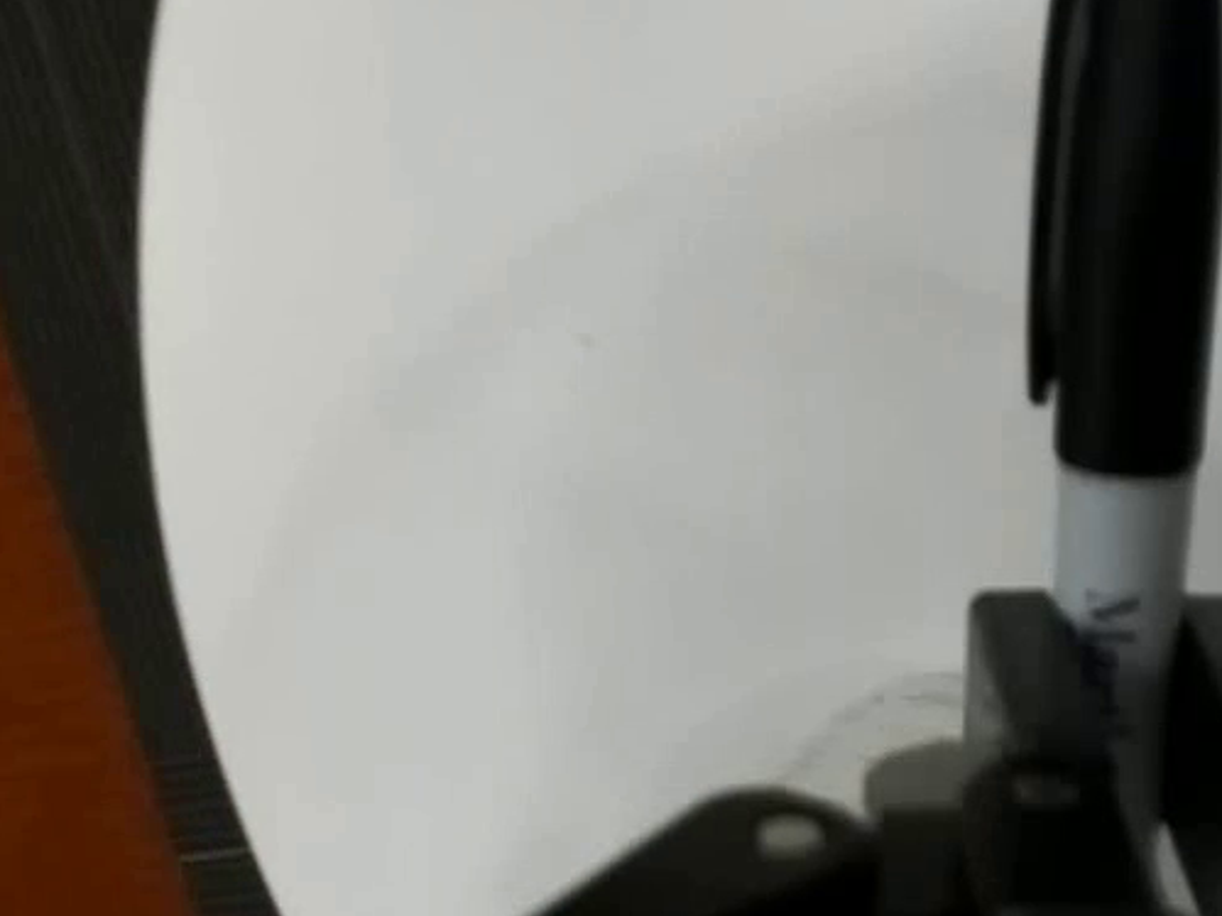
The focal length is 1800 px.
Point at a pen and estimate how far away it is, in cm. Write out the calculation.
Location: (1130, 60)
Edges: (1029, 309), (1210, 321)
Size in the image = √((1210 - 1029)² + (321 - 309)²) = 181 px
Real size ≈ 1.7 cm
Distance from the camera = focal length · real size / size in the image = 1800 · 1.7 / 181 = 16.9 cm
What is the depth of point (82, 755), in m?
1.312
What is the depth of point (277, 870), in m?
0.418
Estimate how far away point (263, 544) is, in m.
0.399
